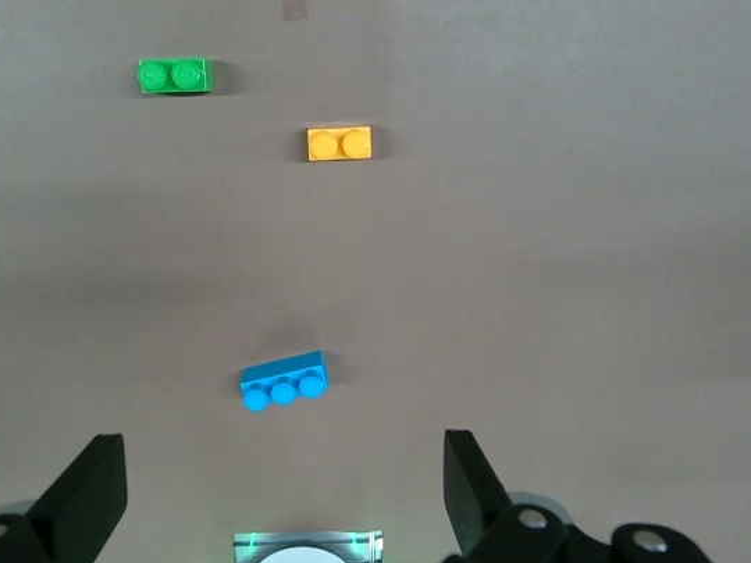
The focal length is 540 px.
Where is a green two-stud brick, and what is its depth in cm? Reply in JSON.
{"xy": [160, 75], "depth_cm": 50.1}
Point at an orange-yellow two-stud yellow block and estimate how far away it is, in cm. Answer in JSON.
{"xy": [327, 142], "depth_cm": 52.7}
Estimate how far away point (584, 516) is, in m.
0.701
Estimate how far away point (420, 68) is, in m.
0.552
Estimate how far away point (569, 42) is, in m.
0.549
